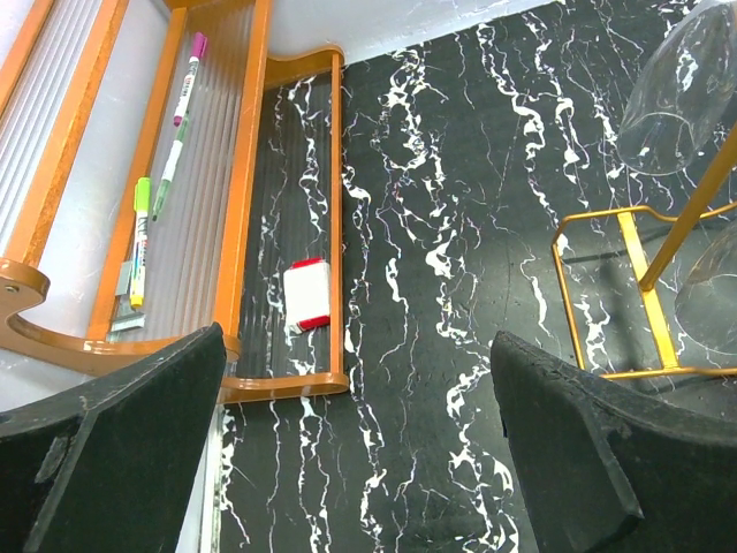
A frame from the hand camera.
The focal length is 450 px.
Q1. how far left or right do the fingers have to go to be in line with the wooden rack @ 248,173
I need it in cm. Round it.
A1. Left 10 centimeters

Q2. From the camera, how far is the wooden rack @ 248,173, in cm? Round it.
A2. ~40 centimeters

